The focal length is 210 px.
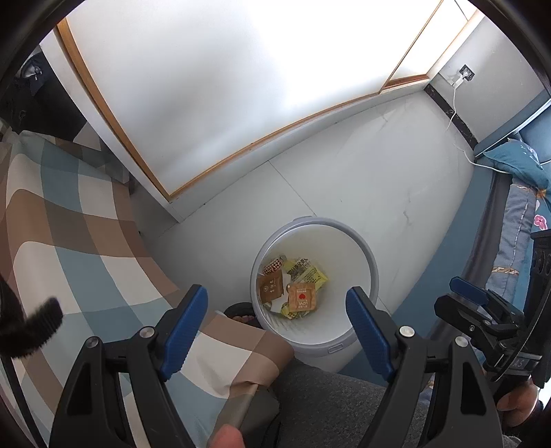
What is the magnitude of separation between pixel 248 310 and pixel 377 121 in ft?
2.685

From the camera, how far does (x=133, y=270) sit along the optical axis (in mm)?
203

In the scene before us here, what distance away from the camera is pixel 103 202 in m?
0.213

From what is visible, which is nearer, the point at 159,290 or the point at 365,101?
the point at 159,290

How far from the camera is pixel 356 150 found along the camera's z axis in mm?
636

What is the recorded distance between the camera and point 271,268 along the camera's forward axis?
48.1 cm

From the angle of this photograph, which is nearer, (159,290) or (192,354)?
(192,354)

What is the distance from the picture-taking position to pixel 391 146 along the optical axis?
0.669 metres

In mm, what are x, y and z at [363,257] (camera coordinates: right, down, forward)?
(143, 35, 320)

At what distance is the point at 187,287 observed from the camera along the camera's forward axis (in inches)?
18.84

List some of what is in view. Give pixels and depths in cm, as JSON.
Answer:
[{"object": "grey-trousered leg", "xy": [327, 406], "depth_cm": 14.2}, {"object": "white round trash bin", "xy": [364, 261], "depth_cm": 32.2}]

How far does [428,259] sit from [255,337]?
66.0 centimetres

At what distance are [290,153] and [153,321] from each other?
55.9 centimetres

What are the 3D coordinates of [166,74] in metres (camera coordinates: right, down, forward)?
(-0.121, -0.179, 0.162)

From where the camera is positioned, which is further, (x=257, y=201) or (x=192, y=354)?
(x=257, y=201)

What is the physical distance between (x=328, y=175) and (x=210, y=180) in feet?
1.118

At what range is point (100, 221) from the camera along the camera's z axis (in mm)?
193

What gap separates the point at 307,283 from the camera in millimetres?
474
